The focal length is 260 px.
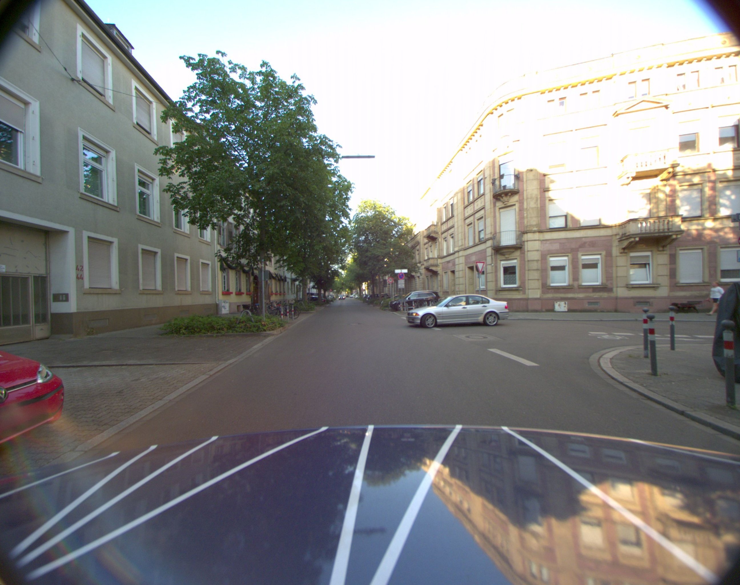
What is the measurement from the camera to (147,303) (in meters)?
12.4

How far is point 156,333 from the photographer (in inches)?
440

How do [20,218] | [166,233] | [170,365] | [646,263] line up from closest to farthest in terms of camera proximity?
1. [170,365]
2. [20,218]
3. [166,233]
4. [646,263]

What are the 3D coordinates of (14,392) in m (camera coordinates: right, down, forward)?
(-3.70, 1.00, 2.69)

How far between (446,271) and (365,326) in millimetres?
16165

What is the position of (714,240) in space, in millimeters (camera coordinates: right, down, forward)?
(18485, -2934, 14010)

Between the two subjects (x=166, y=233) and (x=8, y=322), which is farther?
(x=166, y=233)

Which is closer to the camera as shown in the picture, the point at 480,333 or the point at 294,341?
the point at 294,341

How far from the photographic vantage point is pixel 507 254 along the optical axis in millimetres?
16860

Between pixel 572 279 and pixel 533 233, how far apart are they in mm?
3657

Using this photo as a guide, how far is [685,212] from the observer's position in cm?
1446

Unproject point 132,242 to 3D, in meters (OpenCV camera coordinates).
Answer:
(-10.65, -2.35, 11.61)

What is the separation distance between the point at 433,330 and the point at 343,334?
3.77m

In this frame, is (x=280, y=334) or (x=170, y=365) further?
(x=280, y=334)

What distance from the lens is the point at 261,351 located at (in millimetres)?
8108

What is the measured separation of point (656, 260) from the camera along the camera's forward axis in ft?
48.0

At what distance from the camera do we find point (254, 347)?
8.58 metres

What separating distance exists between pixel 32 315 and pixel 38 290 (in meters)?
0.97

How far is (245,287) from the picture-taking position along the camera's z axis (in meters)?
24.5

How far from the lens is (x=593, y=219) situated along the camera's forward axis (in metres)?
15.7

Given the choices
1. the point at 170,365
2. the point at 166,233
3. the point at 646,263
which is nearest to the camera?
the point at 170,365

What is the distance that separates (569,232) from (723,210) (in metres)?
7.17

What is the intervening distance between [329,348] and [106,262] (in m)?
10.2
